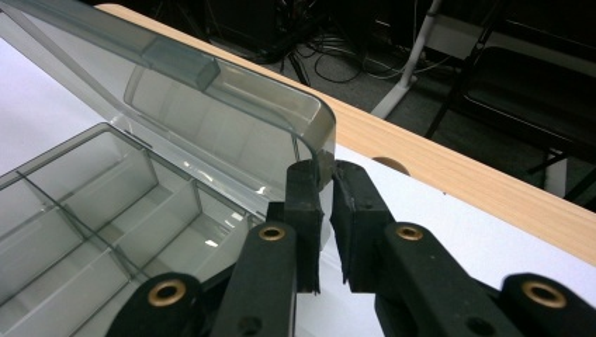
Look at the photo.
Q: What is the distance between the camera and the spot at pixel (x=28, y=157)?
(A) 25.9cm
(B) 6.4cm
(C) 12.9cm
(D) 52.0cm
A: A
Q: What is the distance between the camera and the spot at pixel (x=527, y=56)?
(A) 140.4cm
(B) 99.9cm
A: B
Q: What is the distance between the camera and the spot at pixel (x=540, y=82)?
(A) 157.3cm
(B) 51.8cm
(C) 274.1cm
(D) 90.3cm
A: D
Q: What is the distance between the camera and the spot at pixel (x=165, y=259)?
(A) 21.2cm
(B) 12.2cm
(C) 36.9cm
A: A
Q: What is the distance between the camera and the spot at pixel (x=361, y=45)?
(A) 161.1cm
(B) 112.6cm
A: A
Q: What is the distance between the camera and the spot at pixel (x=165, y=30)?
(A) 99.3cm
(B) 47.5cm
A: B
